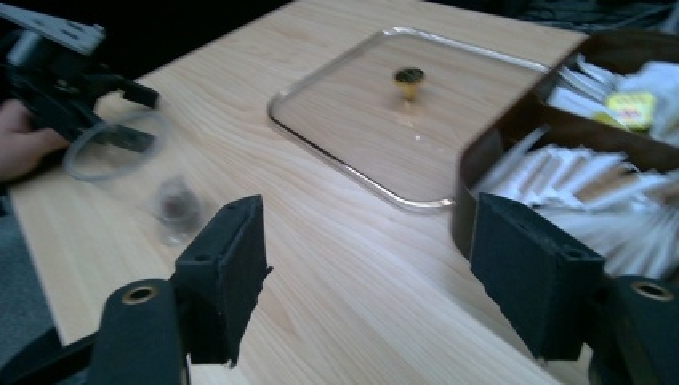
How far apart are pixel (220, 174) and pixel (303, 356) in real space, point to point? Around 20.2 centimeters.
am i right that pixel (303, 356) is further from camera than pixel (516, 81) No.
From the camera's point of view, is pixel (220, 174) more than 17 centimeters away? Yes.
From the camera's point of view, is pixel (407, 116) or pixel (625, 287) farther away? Pixel (407, 116).
Report the depth value at pixel (77, 60). Around 33.7 centimeters.
